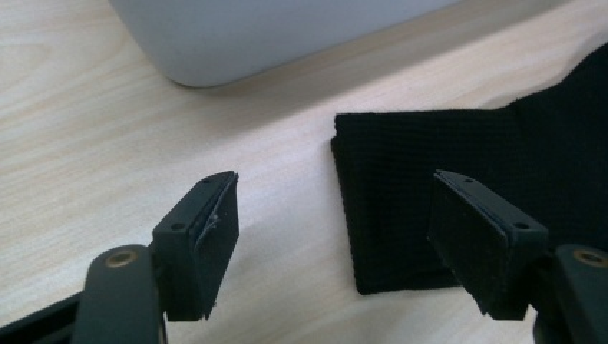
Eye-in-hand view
Are the camera and the spot at 343,116 less than 20 centimeters apart?

yes

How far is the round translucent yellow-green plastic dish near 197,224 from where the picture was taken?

not in view

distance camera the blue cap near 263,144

not in this picture

Next, the distance between the cuff near 400,194 and the spot at 251,66.

9.2 centimeters

how far away is the spot at 122,181 from the camera in this shot

13.4 centimeters

